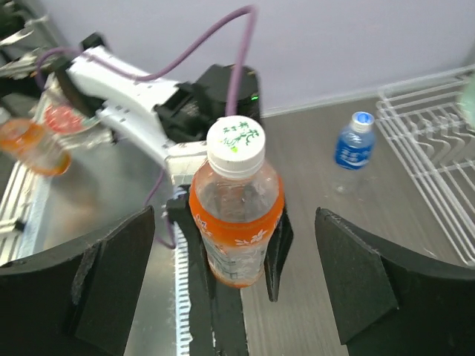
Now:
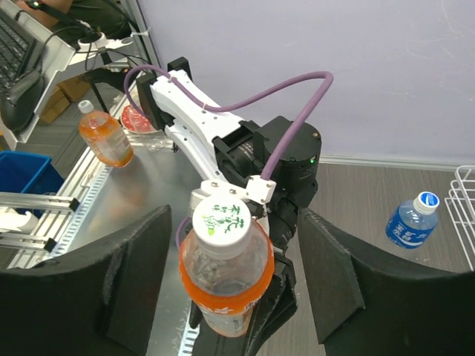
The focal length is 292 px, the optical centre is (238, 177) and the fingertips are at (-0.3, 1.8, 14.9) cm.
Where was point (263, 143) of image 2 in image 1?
[205, 93]
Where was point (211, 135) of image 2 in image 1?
[150, 105]
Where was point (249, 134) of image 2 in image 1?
[187, 95]
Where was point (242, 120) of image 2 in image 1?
[177, 83]
